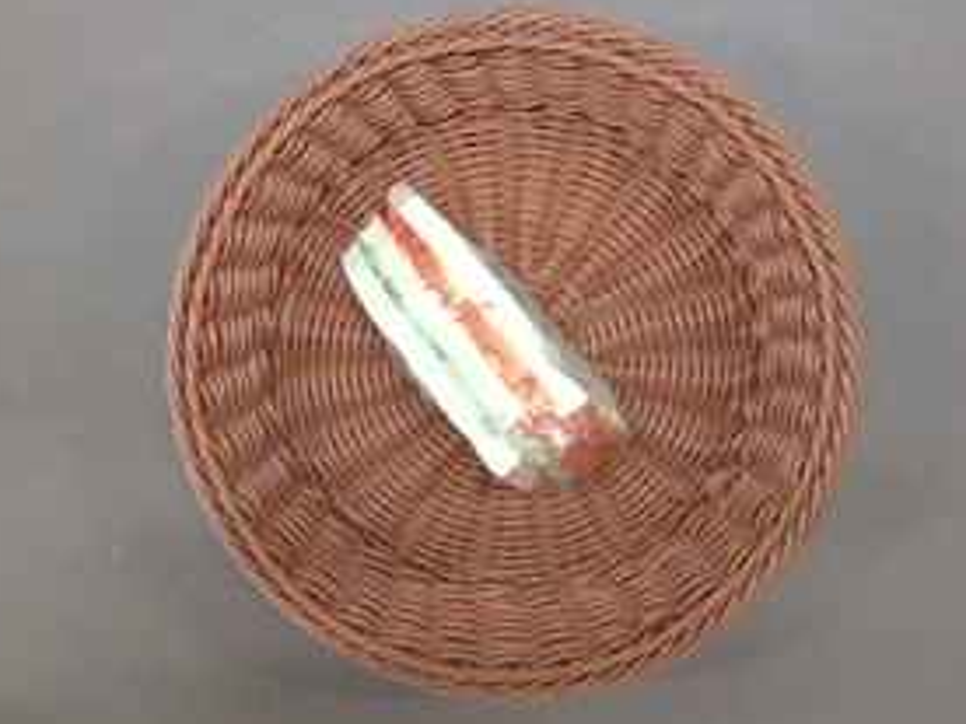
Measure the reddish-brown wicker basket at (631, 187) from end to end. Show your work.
Physical span ≈ 29.2 cm
Edges: (271, 596), (758, 109)
Span in pixels = √((758 − 271)² + (596 − 109)²) = 689 px
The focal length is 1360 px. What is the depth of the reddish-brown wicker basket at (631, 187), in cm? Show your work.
Distance from the camera = focal length × physical span ÷ span in pixels = 1360 × 29.2 ÷ 689 = 57.6 cm
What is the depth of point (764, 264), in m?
0.590
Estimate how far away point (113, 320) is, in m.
0.634
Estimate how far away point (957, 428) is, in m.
0.628
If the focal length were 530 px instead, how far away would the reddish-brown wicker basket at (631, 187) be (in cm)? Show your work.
Distance from the camera = focal length × physical span ÷ span in pixels = 530 × 29.2 ÷ 689 = 22.5 cm
